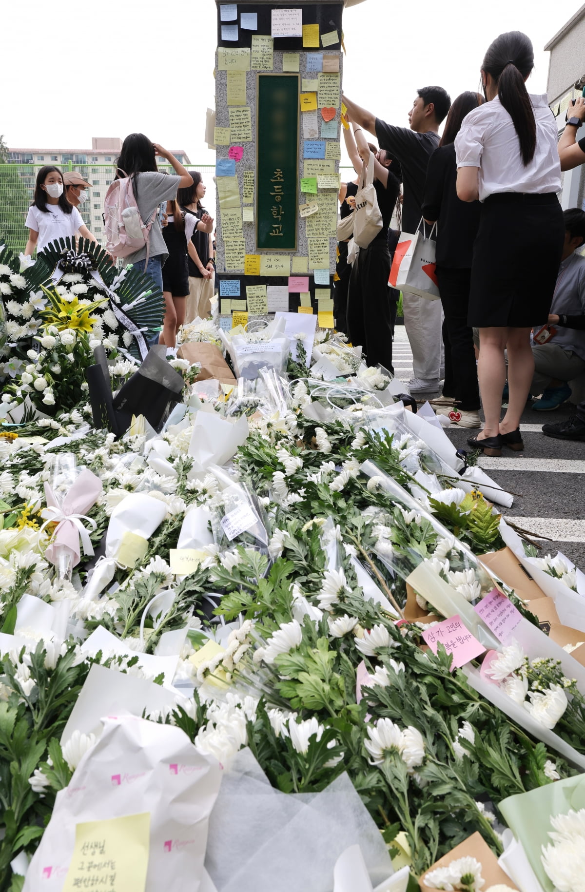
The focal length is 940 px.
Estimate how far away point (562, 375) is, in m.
4.201
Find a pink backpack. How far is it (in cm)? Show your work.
Location: (125, 220)
Edges: (120, 170), (145, 269)
Size in the image = sqrt((145 - 120)^2 + (269 - 170)^2) = 102 px
True size ≈ 47.7 cm
Depth = focal length * true size / size in the image = 940 * 47.7 / 102 = 439.6 cm
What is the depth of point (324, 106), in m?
3.827
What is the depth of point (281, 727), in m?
1.589
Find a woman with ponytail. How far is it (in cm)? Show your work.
Location: (508, 231)
Edges: (501, 452), (512, 31)
Size in the image = sqrt((512 - 501)^2 + (452 - 31)^2) = 421 px
True size ≈ 144.7 cm
Depth = focal length * true size / size in the image = 940 * 144.7 / 421 = 323.1 cm
